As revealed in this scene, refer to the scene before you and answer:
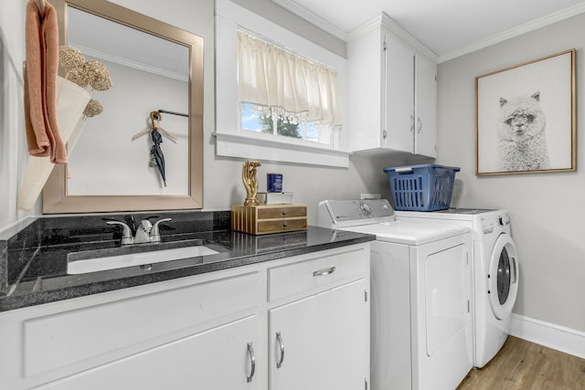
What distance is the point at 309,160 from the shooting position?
2.13m

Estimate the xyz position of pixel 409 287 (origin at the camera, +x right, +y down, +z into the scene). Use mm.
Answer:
(611, 484, 1477)

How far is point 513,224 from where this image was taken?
245 centimetres

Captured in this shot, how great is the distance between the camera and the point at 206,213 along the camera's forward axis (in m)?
1.58

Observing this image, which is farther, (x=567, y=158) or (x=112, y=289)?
(x=567, y=158)

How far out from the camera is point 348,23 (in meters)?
2.26

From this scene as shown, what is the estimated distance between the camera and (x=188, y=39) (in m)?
1.56

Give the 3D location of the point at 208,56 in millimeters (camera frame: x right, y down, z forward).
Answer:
(-489, -813, 1647)

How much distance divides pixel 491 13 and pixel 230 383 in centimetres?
293

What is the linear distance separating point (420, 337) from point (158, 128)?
174 cm

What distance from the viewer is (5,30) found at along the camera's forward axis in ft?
2.70

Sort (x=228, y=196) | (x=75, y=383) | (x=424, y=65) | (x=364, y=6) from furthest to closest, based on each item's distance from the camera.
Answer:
1. (x=424, y=65)
2. (x=364, y=6)
3. (x=228, y=196)
4. (x=75, y=383)

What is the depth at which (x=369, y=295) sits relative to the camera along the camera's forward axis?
151 centimetres

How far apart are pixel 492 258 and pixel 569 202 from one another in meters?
0.85

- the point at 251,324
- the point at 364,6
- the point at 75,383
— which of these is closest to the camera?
the point at 75,383

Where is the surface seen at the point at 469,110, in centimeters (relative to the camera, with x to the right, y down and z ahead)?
(168, -80, 268)

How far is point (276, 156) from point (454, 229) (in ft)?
4.08

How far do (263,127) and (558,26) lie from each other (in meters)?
2.46

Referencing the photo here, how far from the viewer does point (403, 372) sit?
1499 millimetres

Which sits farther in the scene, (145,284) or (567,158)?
(567,158)

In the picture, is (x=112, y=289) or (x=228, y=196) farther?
(x=228, y=196)

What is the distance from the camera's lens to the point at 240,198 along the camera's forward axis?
5.81 ft

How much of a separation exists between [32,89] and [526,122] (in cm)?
309
